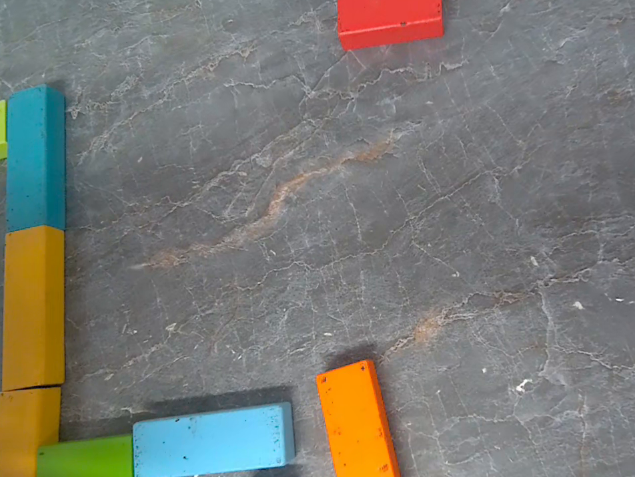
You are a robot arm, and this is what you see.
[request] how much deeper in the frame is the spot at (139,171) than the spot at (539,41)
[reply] 7.4 centimeters
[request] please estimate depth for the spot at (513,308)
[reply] 21.5 centimeters
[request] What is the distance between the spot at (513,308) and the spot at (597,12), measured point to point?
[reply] 16.2 centimeters
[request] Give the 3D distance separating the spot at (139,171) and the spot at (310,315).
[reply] 14.7 centimeters
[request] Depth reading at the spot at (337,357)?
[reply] 24.4 centimeters
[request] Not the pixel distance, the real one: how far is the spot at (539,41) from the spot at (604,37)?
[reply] 3.4 centimeters
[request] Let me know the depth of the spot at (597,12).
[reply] 23.6 centimeters
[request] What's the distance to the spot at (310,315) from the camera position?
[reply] 25.5 centimeters
